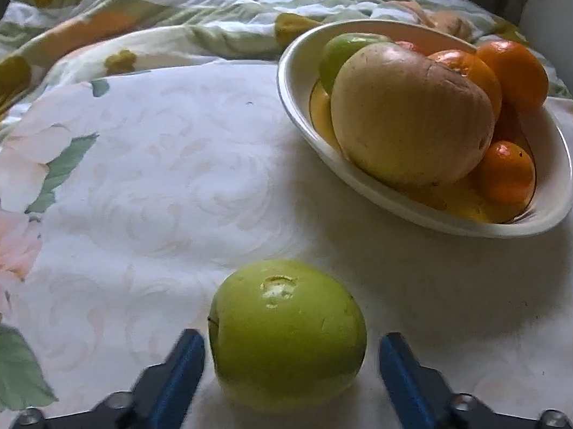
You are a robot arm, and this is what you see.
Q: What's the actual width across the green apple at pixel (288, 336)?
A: 5 cm
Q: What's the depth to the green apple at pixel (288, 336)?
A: 9 cm
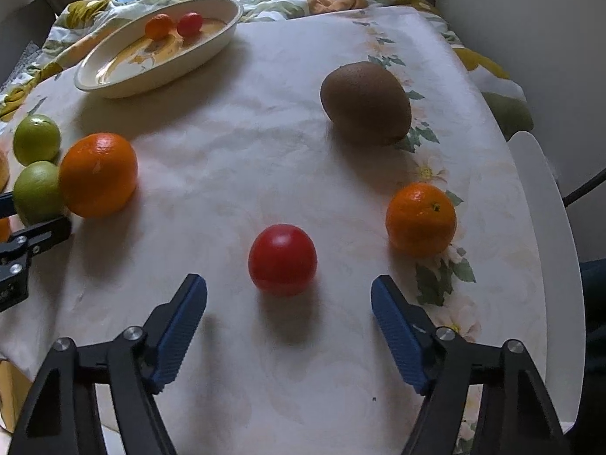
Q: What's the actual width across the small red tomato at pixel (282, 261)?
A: 3 cm
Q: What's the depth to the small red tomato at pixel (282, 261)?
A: 11 cm
